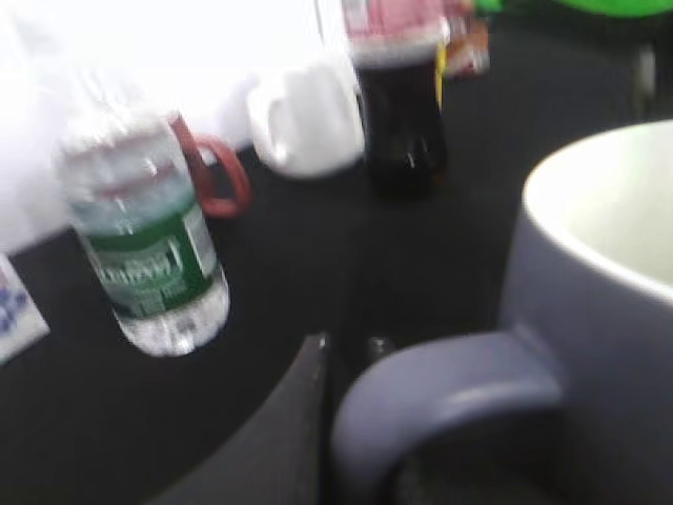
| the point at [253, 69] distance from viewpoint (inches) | 20 |
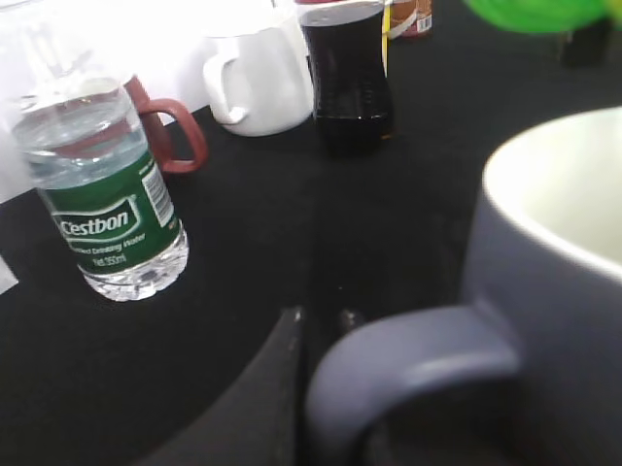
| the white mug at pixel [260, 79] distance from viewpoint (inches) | 16 |
